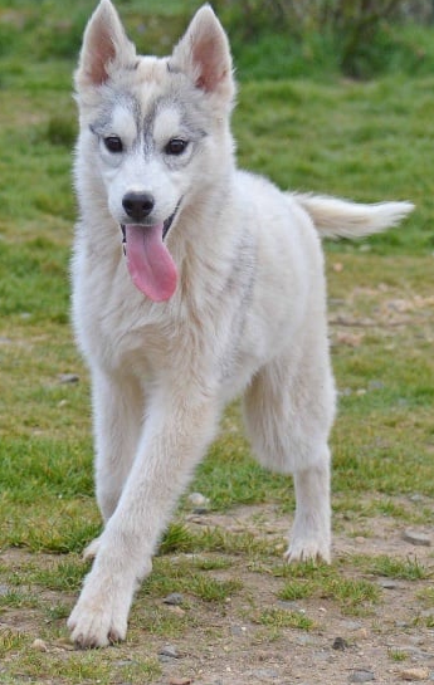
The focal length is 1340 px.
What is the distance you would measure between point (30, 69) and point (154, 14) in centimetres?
150

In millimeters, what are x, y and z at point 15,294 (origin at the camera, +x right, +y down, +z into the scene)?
(-1282, -305, 8542)

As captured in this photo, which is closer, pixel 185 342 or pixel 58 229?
pixel 185 342

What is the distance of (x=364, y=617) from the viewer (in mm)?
4454

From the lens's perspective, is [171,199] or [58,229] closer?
[171,199]

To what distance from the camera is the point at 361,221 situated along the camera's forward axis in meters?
5.56

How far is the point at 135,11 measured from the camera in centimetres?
1504

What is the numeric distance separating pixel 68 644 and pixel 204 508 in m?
1.59

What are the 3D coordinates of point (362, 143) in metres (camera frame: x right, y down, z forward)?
(1.35, -1.84, 12.41)

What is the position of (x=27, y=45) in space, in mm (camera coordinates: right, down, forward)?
(-2181, -3409, 15416)

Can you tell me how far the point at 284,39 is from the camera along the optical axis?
1442 cm

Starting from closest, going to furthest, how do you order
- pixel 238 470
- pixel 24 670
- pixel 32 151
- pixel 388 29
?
1. pixel 24 670
2. pixel 238 470
3. pixel 32 151
4. pixel 388 29

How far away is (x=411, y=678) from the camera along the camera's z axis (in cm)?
393

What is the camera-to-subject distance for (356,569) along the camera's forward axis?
16.3 feet

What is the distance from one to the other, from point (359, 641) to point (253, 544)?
96cm

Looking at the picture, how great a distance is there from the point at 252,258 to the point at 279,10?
10.3 meters

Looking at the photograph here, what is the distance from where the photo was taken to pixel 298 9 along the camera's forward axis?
14.5 m

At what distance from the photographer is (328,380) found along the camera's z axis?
5279 millimetres

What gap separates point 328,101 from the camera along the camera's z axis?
522 inches

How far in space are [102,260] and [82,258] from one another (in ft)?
0.48

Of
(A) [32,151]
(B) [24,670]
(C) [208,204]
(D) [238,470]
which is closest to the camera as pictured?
(B) [24,670]

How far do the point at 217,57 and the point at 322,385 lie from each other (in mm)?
1371
